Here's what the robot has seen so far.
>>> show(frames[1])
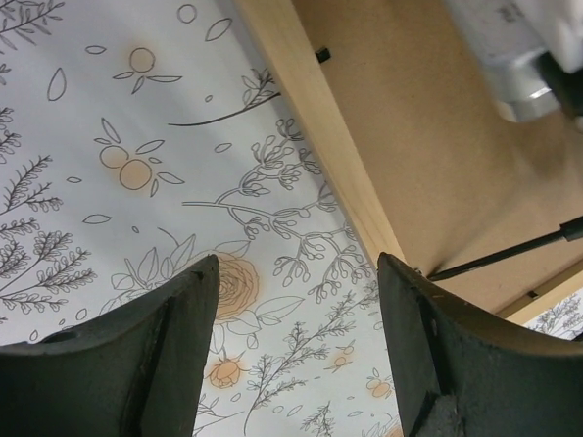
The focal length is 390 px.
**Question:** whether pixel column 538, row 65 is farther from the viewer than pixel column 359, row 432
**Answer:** No.

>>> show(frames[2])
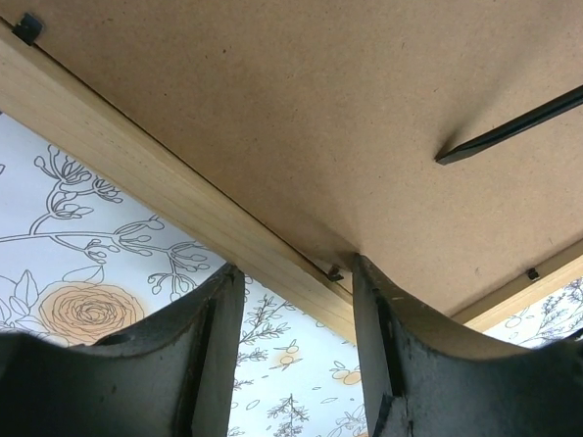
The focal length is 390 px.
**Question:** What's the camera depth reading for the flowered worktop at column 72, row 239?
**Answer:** 13.4cm.

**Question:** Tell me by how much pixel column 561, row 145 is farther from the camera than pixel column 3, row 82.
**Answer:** 4.0cm.

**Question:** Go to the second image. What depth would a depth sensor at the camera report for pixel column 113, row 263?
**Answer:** 14.3cm.

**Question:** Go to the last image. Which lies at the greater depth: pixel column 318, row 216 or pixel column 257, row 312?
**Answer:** Pixel column 257, row 312.

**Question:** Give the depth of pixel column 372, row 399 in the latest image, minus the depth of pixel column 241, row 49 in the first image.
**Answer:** -3.7cm.

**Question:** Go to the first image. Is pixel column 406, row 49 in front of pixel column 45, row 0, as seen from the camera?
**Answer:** No.

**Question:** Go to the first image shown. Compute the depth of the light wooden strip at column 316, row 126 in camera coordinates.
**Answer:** 14.6cm.

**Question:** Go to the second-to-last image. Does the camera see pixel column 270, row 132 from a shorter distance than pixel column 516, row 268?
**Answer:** Yes.

